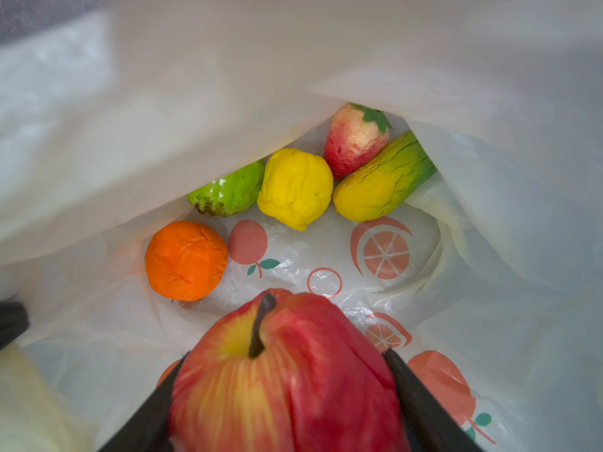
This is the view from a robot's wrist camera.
<question>From where this photo was taken, how far away is the red apple located at [291, 391] (mm)?</question>
<answer>Maybe 64mm.</answer>
<question>How much distance separates the camera from the spot at pixel [396, 224] (mm)?</question>
<answer>About 261mm from the camera.</answer>
<question>I need to know which of the spot at pixel [224, 294] and the strawberry is farther from the camera.</question>
<answer>I'd go with the spot at pixel [224, 294].</answer>
